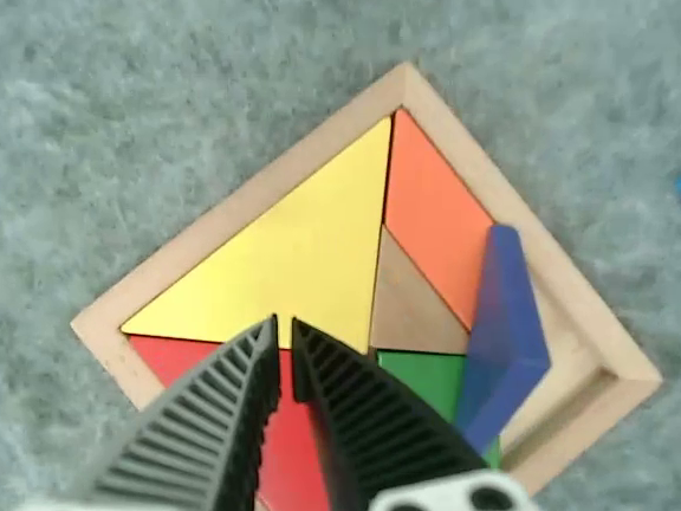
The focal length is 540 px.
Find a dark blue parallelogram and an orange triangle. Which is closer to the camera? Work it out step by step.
Dark blue parallelogram: pixel (499, 337), depth ~ 12.4 cm
Orange triangle: pixel (434, 212), depth ~ 14.5 cm
Compare the depths: 12.4 < 14.5
Closer to the camera: dark blue parallelogram
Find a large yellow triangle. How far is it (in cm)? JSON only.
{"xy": [281, 259], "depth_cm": 14.3}
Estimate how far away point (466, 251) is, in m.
0.146
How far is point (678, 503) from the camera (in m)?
0.153
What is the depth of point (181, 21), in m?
0.151
